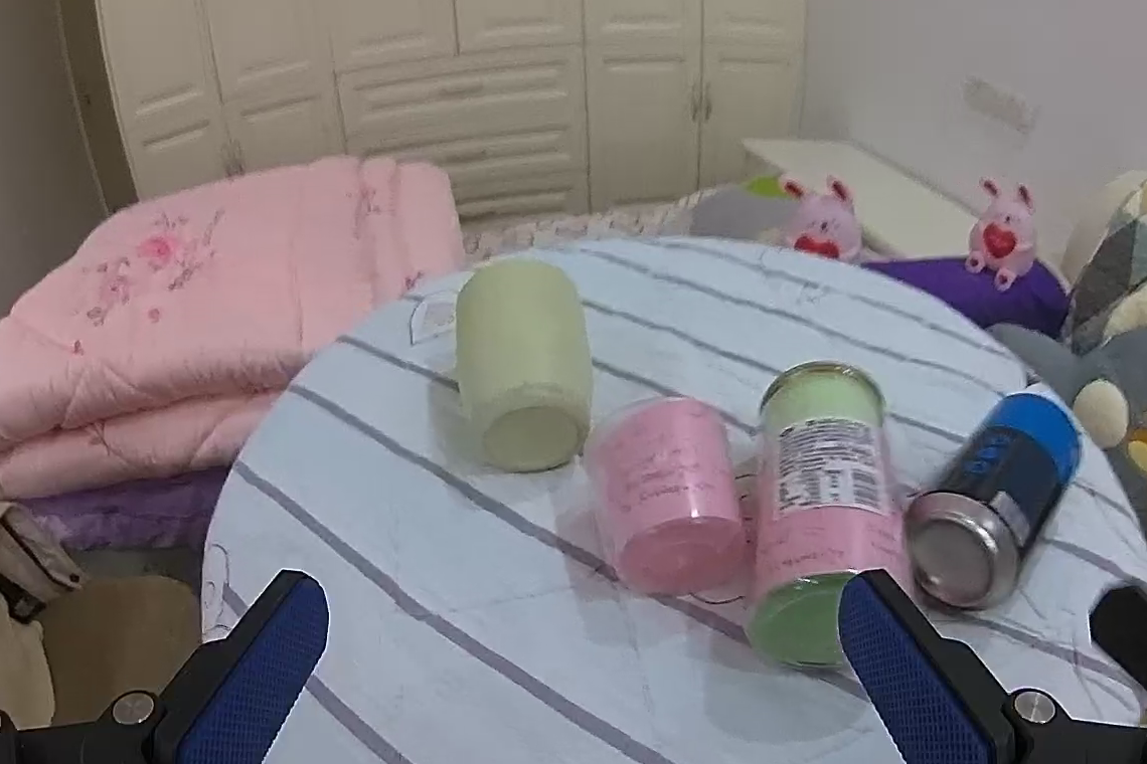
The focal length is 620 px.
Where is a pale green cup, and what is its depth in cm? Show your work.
Location: (521, 365)
Endpoints: (453, 375), (591, 354)
Span in pixels = sqrt((591 - 453)**2 + (375 - 354)**2) = 140 px
True span ~ 7.4 cm
Depth = focal length * true span / span in pixels = 620 * 7.4 / 140 = 32.8 cm
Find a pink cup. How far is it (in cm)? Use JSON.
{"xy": [668, 491], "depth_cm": 24.5}
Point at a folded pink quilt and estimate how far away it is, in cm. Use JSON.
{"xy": [210, 309], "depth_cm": 81.9}
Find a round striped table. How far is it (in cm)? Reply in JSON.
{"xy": [551, 741], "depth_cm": 21.0}
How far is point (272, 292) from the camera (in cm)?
88.3
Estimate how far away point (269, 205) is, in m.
1.167
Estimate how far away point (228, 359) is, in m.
0.758
